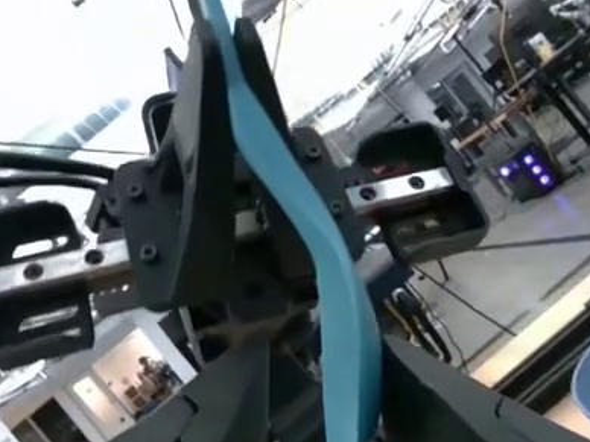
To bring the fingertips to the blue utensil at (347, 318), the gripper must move 0.003 metres to the right, 0.013 metres up and 0.009 metres back.
